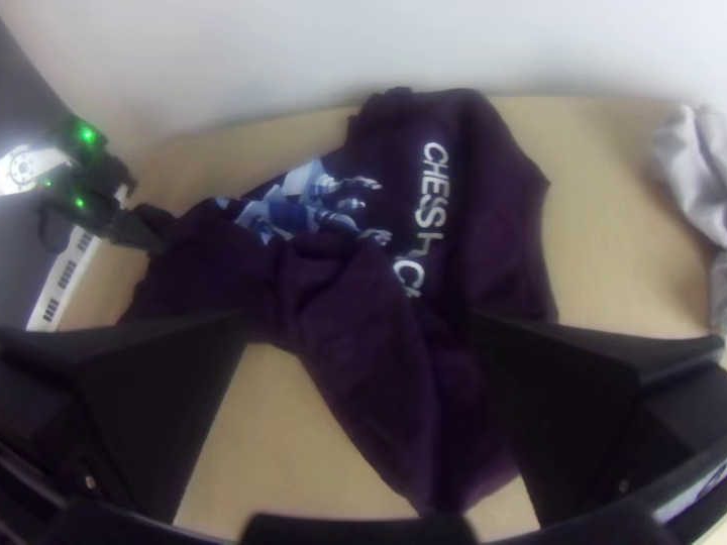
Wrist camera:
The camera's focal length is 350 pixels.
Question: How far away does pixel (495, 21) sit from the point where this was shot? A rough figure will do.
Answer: Depth: 0.38 m.

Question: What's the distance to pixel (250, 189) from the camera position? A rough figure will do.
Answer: Maybe 0.48 m.

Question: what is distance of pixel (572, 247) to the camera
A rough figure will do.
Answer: I'd say 0.26 m.

